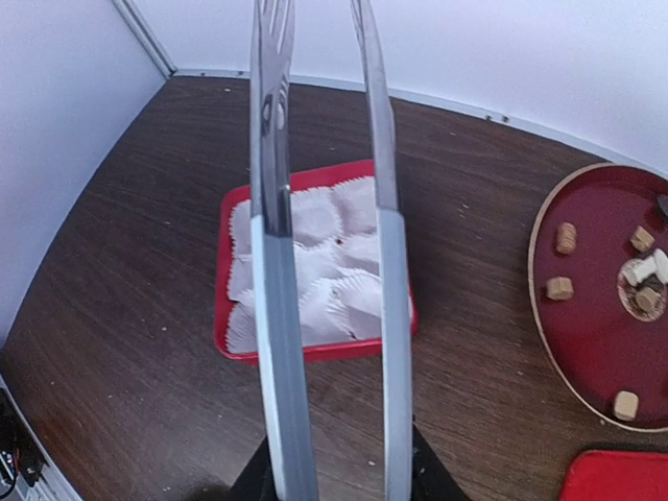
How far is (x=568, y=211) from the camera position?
34.1 centimetres

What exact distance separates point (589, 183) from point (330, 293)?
0.326 metres

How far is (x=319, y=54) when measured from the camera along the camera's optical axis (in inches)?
19.41

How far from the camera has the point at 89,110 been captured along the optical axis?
53.0 cm

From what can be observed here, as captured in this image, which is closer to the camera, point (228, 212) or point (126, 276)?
point (228, 212)

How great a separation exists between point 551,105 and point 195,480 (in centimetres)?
61.8

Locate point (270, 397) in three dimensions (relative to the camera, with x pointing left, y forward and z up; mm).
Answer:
(12, 59, -27)

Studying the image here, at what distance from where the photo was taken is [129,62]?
57.5 centimetres

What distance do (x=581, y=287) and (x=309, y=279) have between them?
0.285 meters

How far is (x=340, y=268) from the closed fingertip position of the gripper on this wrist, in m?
0.257

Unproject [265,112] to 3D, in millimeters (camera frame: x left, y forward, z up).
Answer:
(15, 67, 28)

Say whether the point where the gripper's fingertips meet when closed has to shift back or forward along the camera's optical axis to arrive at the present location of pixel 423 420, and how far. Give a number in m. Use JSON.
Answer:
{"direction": "forward", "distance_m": 0.201}

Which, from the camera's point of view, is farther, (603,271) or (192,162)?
(192,162)

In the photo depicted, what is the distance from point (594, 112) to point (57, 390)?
0.837 metres

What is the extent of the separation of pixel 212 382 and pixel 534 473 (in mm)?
339

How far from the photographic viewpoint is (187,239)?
0.435 metres

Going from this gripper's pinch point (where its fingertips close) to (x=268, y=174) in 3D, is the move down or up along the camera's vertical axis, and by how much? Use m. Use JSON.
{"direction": "up", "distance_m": 0.068}

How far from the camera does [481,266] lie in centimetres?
34.3

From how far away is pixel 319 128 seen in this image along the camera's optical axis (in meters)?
0.469

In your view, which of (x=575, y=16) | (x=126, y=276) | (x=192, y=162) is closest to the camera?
(x=575, y=16)

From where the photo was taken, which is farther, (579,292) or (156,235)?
(156,235)

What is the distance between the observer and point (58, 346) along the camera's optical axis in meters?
0.412

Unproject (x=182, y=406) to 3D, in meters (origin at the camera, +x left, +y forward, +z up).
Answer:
(0.174, 0.341, -0.176)

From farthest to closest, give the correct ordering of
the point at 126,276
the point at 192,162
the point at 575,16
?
the point at 192,162
the point at 126,276
the point at 575,16

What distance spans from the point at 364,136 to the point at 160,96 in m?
0.462

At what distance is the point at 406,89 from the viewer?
1.579 ft

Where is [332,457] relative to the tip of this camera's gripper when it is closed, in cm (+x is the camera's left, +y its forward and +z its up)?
(0.8, 20.1, -14.2)
